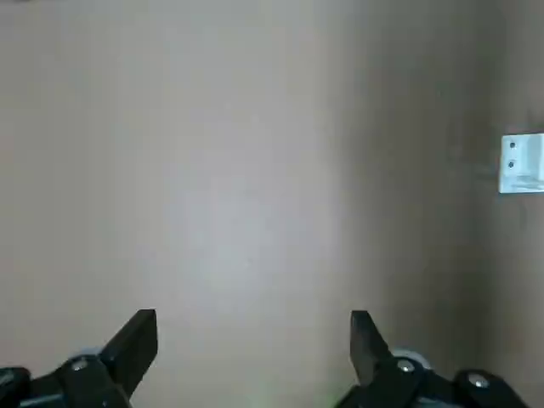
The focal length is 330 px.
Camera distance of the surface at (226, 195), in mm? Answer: 615 mm
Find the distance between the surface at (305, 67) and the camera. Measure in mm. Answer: 566 mm
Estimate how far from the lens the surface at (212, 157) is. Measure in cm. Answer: 60.4 cm
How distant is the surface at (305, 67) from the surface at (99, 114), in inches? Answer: 15.1 in
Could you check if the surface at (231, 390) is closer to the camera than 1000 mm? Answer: yes
